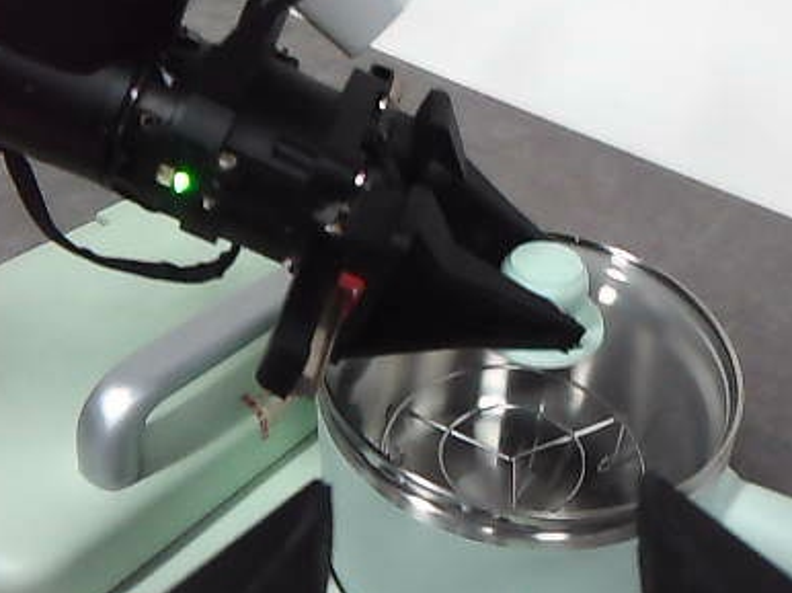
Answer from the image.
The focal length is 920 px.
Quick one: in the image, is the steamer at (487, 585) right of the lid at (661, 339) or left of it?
left
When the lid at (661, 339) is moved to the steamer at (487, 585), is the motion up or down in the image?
down
